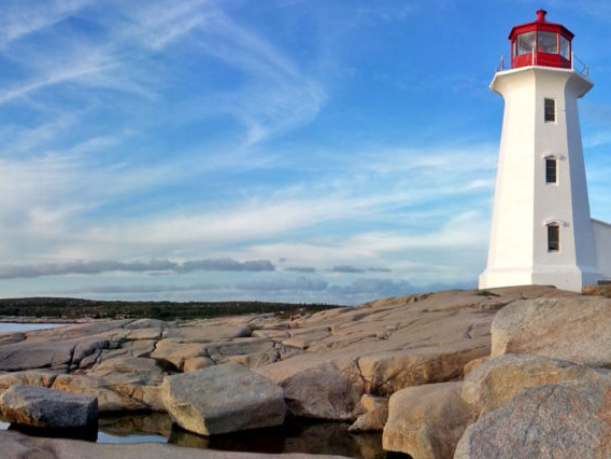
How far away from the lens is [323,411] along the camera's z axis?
11.4 meters

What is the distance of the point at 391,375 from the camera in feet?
37.6

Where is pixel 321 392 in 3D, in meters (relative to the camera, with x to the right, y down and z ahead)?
(0.27, 2.87, 11.57)

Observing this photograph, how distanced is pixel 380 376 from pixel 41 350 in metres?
9.42

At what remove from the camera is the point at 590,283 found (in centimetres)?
2437

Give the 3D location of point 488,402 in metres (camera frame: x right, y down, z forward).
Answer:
(2.24, 2.11, 8.03)

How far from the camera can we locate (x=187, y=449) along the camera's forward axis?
7795 millimetres

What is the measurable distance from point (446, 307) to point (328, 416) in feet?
27.7

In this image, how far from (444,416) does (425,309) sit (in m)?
10.1

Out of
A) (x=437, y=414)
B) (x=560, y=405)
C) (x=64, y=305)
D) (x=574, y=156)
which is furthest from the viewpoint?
(x=64, y=305)

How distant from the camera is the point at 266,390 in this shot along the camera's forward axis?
423 inches

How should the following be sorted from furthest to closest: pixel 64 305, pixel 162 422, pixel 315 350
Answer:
pixel 64 305
pixel 315 350
pixel 162 422

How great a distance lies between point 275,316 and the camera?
23.6m

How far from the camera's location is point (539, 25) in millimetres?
25593

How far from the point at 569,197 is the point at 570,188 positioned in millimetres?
388

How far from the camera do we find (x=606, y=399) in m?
6.26

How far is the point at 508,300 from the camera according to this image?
765 inches

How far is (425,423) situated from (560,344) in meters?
2.19

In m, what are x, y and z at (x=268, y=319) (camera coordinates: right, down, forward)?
(-1.25, 3.02, 22.06)

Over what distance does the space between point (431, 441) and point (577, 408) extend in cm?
273

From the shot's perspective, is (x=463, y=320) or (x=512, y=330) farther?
(x=463, y=320)

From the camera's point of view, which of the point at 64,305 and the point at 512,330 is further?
the point at 64,305

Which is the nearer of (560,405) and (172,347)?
(560,405)
